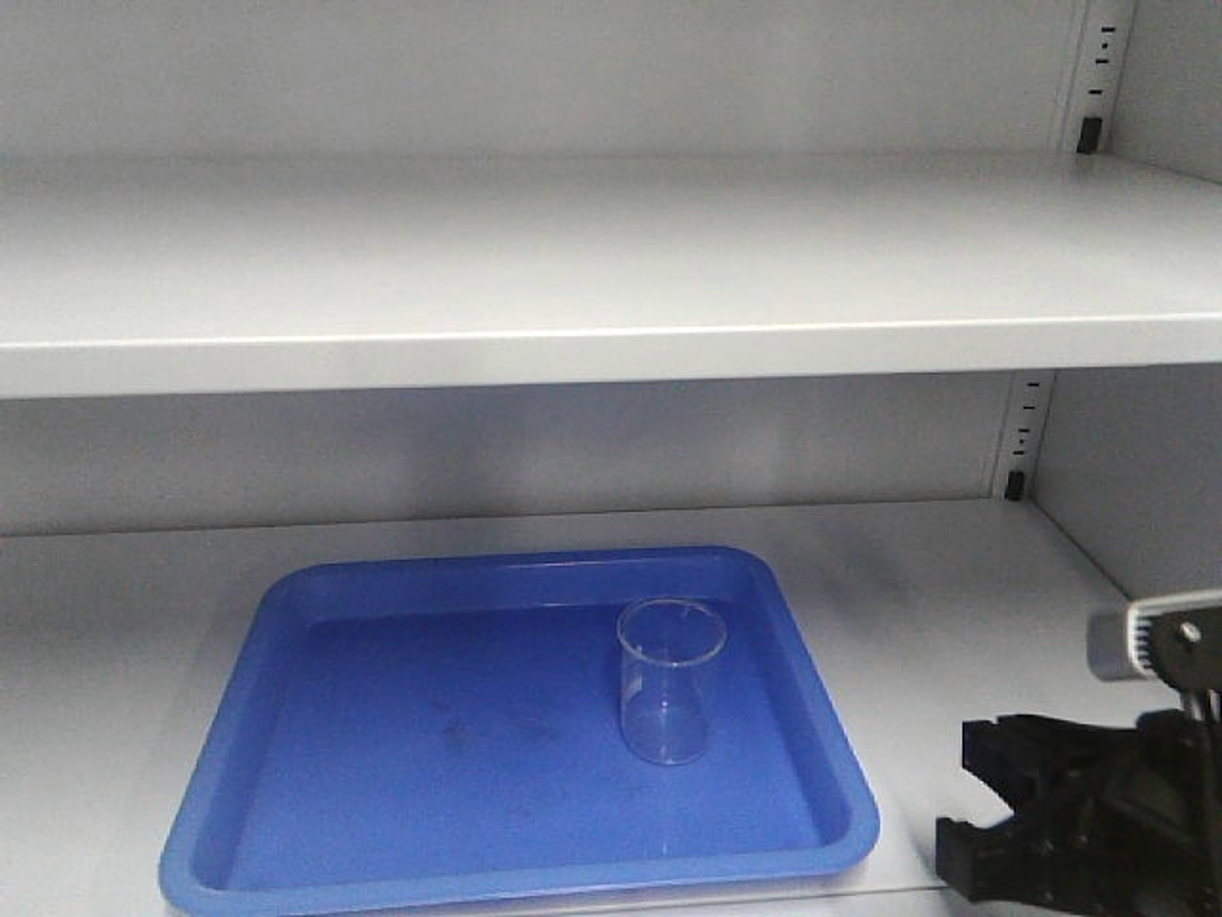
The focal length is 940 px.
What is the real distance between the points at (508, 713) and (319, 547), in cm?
24.5
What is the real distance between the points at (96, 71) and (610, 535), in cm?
46.8
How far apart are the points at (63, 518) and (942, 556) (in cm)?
67.5
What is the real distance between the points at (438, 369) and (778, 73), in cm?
43.2
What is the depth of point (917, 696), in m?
0.571
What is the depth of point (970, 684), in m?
0.579
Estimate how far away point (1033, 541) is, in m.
0.729
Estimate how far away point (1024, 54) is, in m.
0.647
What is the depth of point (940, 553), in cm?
71.4
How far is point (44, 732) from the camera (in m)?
0.535
